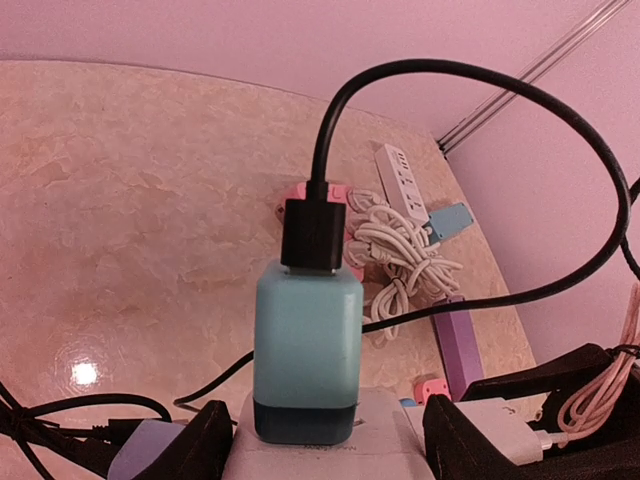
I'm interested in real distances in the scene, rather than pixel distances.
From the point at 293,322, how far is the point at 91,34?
47.8 centimetres

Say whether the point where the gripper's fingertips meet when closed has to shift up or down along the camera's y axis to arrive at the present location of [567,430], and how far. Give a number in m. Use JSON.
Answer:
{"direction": "down", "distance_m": 0.028}

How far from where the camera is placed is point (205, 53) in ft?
1.445

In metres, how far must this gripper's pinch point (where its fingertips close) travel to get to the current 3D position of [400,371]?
0.356

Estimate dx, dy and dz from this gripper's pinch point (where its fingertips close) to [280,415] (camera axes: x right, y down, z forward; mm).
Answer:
(-12, -6, -12)

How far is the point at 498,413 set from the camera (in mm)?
103

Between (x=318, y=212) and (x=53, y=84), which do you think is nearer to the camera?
(x=318, y=212)

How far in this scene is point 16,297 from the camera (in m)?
0.219

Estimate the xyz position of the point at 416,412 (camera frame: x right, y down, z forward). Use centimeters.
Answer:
(3.1, 5.6, 10.4)

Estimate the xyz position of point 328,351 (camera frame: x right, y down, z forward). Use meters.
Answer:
(0.002, 0.027, 0.084)

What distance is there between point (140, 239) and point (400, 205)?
378 millimetres

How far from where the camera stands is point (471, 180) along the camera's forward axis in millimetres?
832

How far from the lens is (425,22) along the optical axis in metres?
0.497

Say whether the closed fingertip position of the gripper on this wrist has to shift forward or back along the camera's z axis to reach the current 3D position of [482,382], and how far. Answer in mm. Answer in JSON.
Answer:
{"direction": "forward", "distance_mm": 31}

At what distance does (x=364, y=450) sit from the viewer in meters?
0.084

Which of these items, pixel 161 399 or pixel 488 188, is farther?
pixel 488 188

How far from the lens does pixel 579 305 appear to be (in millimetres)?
603

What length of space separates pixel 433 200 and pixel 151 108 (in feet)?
1.700

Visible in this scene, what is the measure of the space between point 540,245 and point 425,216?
35.6 cm

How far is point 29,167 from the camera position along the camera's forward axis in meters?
0.269

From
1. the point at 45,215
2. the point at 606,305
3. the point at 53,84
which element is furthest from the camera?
the point at 606,305

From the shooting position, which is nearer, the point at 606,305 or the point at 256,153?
the point at 256,153

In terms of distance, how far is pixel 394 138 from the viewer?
2.273 feet

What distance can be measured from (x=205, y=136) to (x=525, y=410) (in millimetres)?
692

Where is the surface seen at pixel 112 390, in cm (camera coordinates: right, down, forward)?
(-17.1, 12.3, 23.7)

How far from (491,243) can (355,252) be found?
1.761 feet

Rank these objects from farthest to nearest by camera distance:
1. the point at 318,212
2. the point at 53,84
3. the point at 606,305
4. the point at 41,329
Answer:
the point at 606,305, the point at 53,84, the point at 41,329, the point at 318,212
